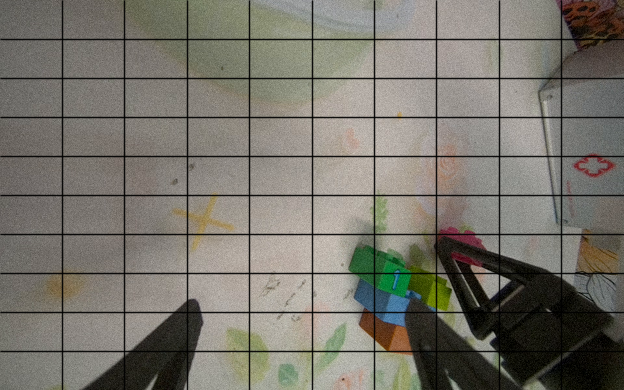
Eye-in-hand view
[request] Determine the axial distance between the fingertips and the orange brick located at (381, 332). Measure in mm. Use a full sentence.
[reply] Projected onto the approach axis, the distance from the fingertips to the orange brick located at (381, 332) comes to 44 millimetres.
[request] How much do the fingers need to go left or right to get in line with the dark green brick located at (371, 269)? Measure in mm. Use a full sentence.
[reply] The arm's lateral step to align the jaws with the dark green brick located at (371, 269) is 49 millimetres right.
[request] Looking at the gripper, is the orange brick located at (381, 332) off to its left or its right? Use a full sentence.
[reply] In this image, the orange brick located at (381, 332) sits on the gripper's right.
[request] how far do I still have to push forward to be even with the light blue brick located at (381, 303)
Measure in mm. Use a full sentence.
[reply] In the pointing direction, the distance still to close between the jaws and the light blue brick located at (381, 303) is 48 millimetres.
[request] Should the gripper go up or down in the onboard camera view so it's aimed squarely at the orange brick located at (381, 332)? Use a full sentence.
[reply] Judging by the wrist camera, the tool tip reaches alignment with the orange brick located at (381, 332) by moving down.
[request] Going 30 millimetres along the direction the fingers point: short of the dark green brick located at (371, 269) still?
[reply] Yes
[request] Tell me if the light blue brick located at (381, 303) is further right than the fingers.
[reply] Yes
